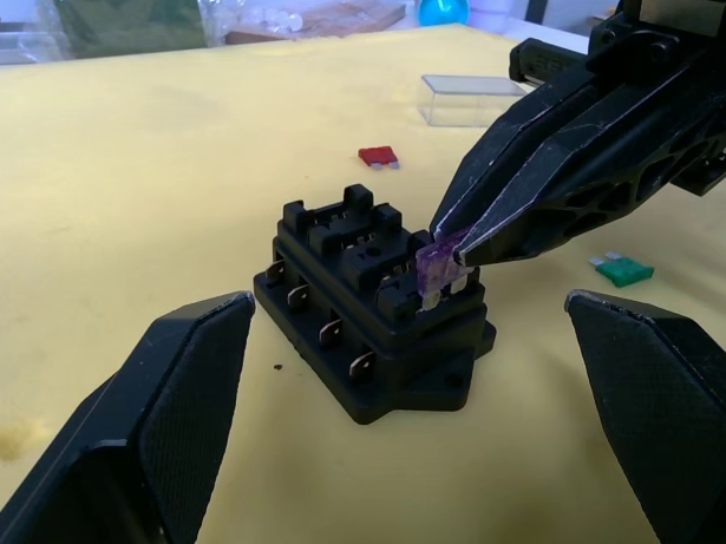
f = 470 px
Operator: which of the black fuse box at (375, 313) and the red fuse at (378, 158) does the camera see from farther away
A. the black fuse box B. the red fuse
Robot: B.
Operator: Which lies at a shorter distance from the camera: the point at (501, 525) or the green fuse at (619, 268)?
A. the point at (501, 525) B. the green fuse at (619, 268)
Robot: A.
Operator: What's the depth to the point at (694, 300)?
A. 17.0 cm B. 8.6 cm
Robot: A.
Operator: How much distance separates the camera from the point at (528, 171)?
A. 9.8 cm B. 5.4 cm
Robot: A.
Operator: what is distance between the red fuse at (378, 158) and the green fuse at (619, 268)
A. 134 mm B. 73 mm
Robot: A.
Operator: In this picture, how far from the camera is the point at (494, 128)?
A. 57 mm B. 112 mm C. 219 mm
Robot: B.
